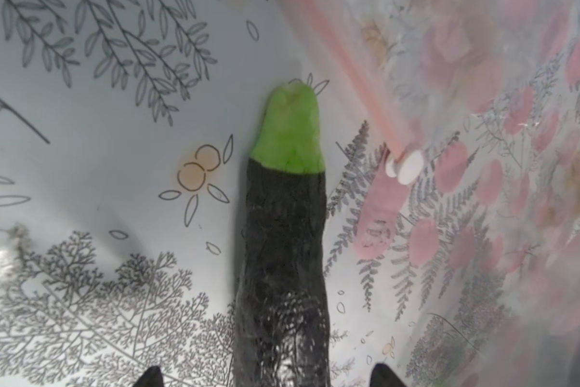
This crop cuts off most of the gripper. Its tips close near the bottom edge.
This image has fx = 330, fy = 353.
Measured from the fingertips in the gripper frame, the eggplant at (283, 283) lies 0.7 centimeters right, 1.6 centimeters up and 2.0 centimeters forward.
